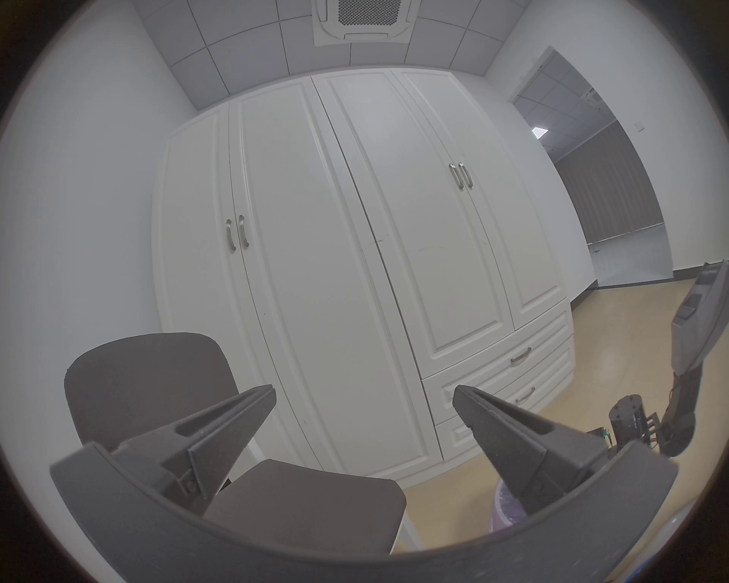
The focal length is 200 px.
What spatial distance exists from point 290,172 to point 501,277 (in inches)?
31.77

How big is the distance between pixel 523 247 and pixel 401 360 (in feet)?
2.109

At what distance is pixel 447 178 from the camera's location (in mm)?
614

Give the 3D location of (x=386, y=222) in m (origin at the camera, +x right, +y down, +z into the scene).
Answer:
(0.068, -0.216, 0.581)

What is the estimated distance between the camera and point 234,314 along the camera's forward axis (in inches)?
20.52

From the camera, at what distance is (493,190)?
0.633 metres

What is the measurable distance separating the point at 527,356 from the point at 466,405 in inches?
31.68

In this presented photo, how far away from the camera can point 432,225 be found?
59.5 cm

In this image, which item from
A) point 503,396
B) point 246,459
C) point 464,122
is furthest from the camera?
point 464,122

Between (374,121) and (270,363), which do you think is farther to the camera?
(374,121)

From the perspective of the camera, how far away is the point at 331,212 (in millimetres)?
567

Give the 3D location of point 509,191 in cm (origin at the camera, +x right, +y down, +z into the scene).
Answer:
(60.3, -41.8, 64.2)

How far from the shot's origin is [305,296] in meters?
0.545

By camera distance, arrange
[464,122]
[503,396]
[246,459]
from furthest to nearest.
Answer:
[464,122], [503,396], [246,459]

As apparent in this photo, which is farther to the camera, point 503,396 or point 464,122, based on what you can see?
point 464,122

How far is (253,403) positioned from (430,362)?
0.579 metres

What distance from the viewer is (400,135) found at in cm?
60.8

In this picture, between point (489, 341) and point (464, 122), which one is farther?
point (464, 122)

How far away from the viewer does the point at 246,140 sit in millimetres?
556

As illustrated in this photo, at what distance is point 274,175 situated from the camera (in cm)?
55.7

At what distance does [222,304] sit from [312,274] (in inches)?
11.72

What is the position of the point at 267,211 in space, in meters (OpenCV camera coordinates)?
(-0.301, -0.252, 0.549)

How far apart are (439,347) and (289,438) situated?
0.556 m
